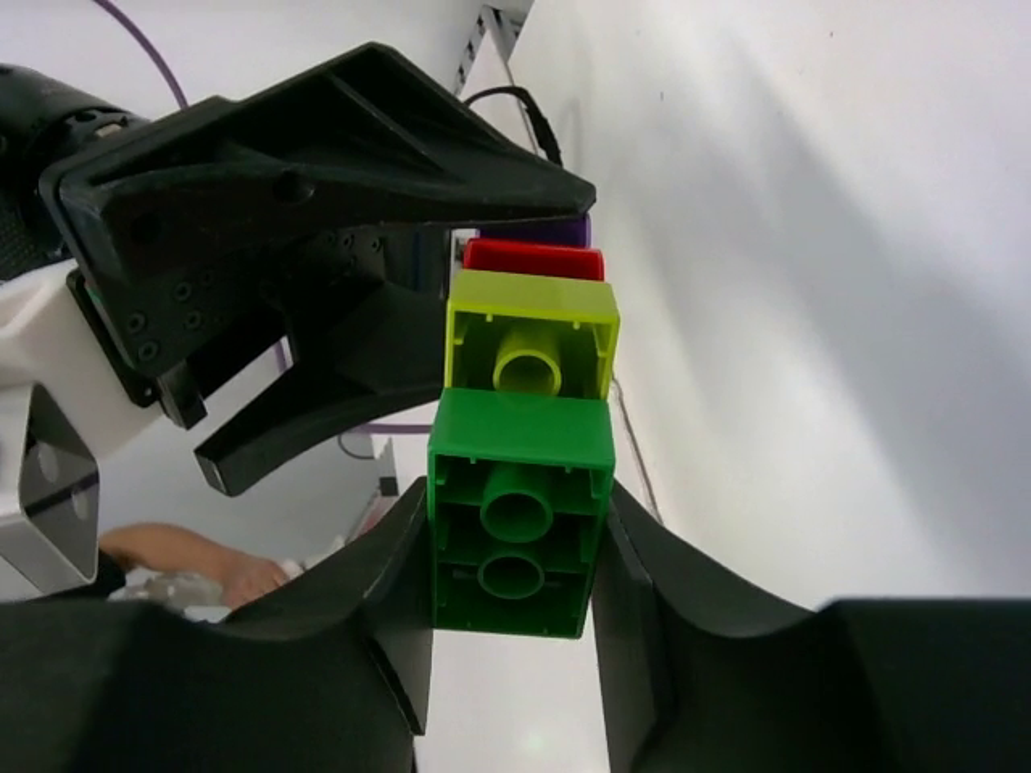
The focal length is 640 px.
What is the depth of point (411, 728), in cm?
9.7
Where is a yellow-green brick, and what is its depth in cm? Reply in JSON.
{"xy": [532, 334], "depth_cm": 12.2}
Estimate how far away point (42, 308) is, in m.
0.151
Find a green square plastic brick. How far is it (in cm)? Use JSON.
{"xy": [521, 462], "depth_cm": 10.8}
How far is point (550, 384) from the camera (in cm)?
12.7
